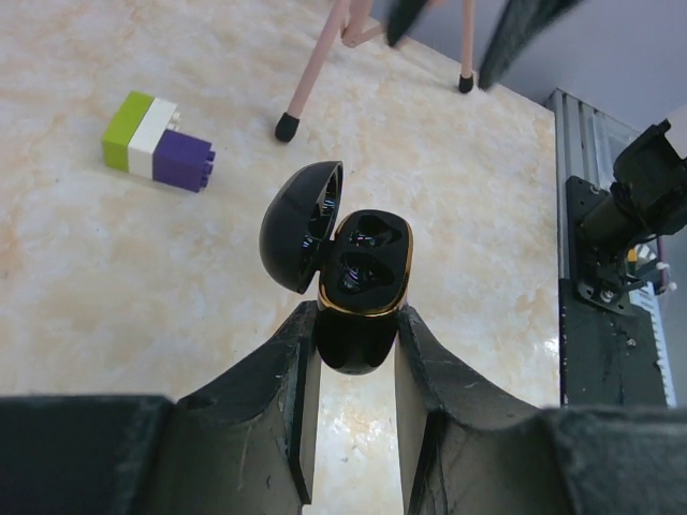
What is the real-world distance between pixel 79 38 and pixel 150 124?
0.163m

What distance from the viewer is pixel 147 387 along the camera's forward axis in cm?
30.5

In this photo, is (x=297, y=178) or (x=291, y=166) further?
(x=291, y=166)

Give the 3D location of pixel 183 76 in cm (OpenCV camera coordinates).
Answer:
(-16.3, -18.3, 47.2)

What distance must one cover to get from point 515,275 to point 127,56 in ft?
1.475

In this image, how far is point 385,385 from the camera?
36.1 centimetres

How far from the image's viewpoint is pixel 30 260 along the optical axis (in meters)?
0.325

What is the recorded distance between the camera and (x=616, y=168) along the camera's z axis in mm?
471

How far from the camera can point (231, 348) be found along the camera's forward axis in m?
0.337

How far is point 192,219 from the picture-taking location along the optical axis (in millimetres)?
385

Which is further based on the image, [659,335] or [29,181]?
[659,335]

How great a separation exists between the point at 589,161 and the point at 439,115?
0.238m

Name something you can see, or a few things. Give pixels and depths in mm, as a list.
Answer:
- charging case (361, 281): 120 mm

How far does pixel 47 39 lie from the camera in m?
0.440

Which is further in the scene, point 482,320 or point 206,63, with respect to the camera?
point 206,63

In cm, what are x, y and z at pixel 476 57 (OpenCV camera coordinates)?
(20.9, -31.6, 72.3)

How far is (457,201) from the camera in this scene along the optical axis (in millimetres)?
507

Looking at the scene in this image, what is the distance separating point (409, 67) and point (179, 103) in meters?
0.322
